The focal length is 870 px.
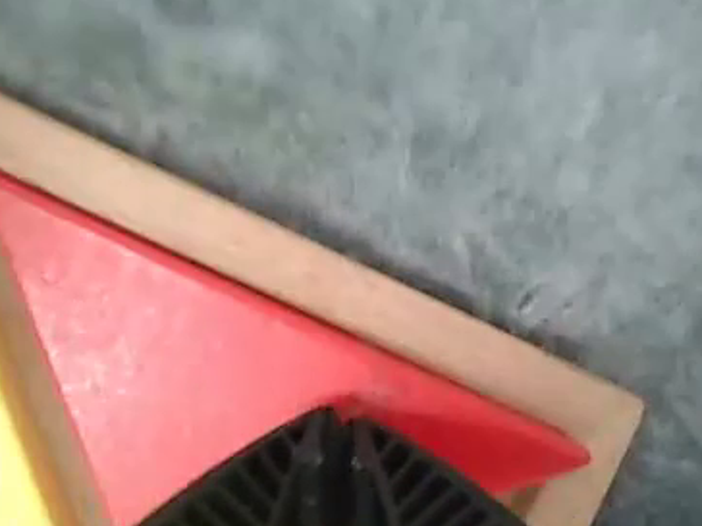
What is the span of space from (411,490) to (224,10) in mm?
78

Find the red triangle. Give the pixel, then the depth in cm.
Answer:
(159, 363), 12.8 cm

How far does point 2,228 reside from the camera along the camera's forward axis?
128 mm

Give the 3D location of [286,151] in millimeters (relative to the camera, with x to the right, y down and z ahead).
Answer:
(-10, -17, 136)

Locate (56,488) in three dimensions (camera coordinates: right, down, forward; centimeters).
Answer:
(-4.3, 3.3, 12.9)

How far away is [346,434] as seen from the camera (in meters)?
0.125

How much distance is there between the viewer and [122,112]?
136 mm

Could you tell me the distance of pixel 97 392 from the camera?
128mm

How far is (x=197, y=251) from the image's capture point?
12.8 centimetres

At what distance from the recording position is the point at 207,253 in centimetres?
12.8

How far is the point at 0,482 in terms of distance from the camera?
0.422ft

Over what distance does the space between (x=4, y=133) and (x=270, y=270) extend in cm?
4.2

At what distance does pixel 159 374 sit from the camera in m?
0.128

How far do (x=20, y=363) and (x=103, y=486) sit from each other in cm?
2.2

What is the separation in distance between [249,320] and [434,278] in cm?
3.0
